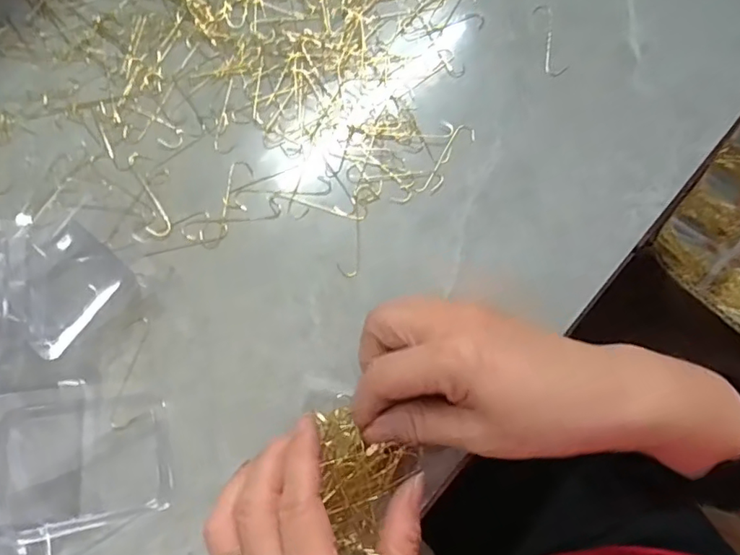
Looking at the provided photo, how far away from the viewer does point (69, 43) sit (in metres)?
0.395

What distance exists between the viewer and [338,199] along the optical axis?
36.3 centimetres

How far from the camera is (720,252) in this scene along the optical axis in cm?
62.1

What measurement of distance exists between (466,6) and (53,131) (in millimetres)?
309

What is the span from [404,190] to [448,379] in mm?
152

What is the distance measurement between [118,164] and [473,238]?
236 millimetres

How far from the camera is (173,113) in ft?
1.242

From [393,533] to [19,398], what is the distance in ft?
0.716

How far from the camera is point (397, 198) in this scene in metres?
0.364

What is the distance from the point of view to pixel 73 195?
356 millimetres

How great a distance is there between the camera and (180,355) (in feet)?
1.067

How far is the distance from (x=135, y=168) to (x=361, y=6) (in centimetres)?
20.3

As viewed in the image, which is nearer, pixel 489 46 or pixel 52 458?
pixel 52 458

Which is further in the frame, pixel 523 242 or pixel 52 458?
pixel 523 242

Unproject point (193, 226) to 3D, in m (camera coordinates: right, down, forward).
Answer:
(-0.111, -0.032, 0.353)

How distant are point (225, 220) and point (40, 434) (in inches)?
6.22

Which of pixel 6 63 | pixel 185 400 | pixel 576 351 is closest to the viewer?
pixel 576 351

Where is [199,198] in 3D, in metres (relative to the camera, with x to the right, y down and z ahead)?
(-0.110, -0.051, 0.360)

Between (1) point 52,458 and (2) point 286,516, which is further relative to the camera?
(1) point 52,458

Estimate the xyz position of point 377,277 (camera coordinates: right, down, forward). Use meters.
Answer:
(0.004, 0.000, 0.346)

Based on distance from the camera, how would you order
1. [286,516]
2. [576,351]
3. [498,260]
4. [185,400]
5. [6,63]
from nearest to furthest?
[286,516] < [576,351] < [185,400] < [498,260] < [6,63]

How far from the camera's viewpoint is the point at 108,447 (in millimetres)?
308

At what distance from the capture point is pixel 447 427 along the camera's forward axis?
0.268 meters
